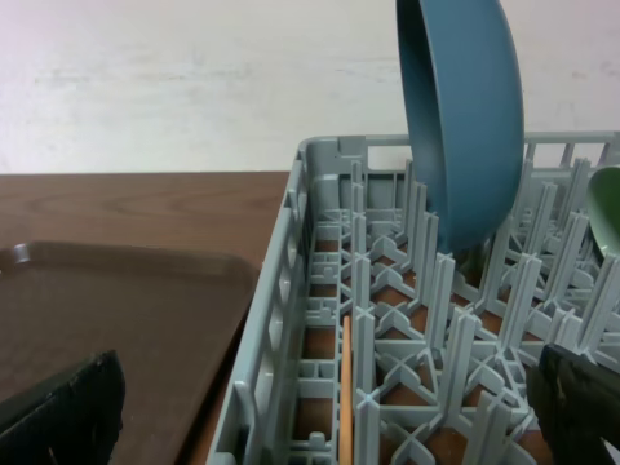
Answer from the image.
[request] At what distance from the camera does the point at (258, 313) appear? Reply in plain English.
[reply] Maybe 21.2cm.
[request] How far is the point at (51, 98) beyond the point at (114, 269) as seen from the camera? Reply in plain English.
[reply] Depth difference is 17.1cm.
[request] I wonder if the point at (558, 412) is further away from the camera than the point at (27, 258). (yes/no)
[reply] No
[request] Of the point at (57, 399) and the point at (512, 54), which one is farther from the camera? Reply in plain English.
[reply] Probably the point at (512, 54).
